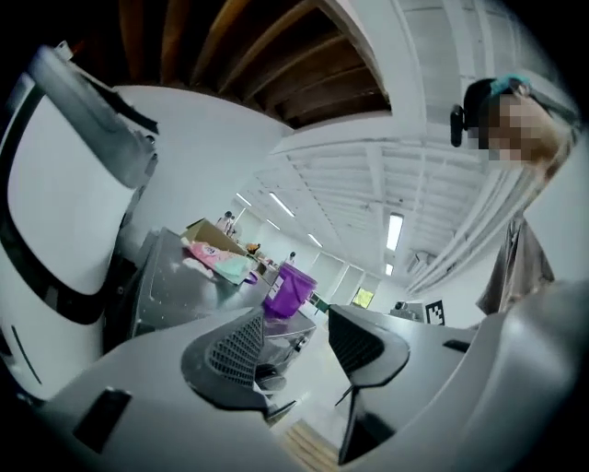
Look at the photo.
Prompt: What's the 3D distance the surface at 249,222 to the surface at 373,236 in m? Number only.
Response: 4.53

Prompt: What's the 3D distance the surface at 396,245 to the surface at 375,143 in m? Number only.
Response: 1.91

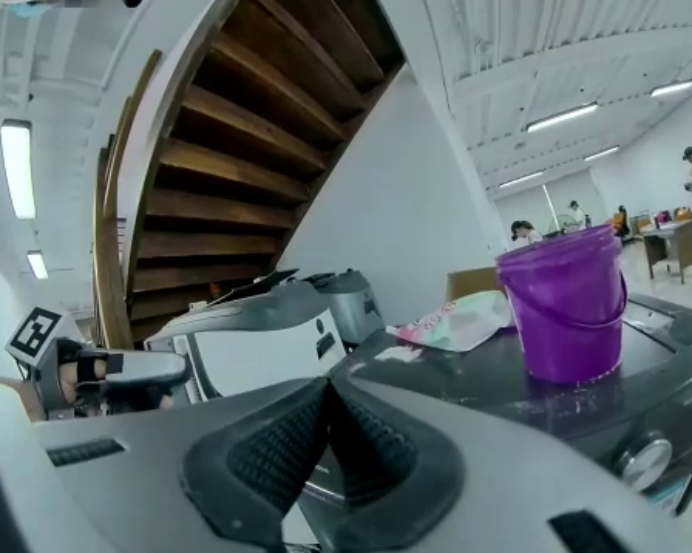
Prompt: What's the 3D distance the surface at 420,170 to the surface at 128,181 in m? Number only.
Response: 1.89

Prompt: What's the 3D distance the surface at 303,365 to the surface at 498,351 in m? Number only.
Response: 0.49

